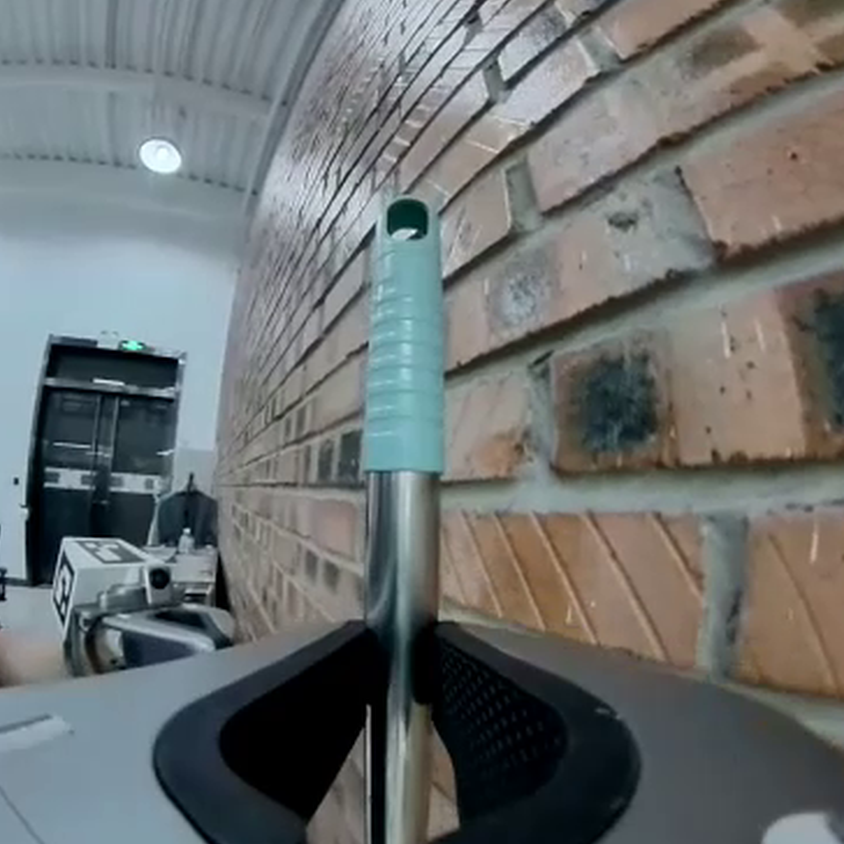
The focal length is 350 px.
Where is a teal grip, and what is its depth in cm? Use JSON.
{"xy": [409, 351], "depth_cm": 10.5}
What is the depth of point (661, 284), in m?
0.09
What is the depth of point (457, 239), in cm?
19.1
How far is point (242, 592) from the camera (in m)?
0.95
